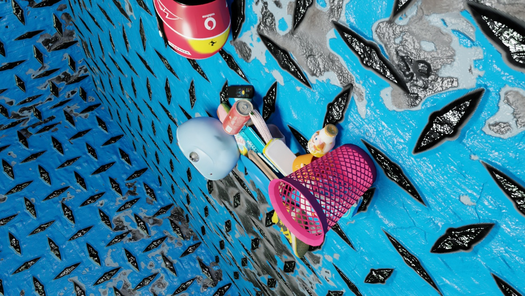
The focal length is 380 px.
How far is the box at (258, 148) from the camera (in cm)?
125.7
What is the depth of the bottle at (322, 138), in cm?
98.2
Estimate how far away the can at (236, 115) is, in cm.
121.0
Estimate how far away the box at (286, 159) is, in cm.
112.9
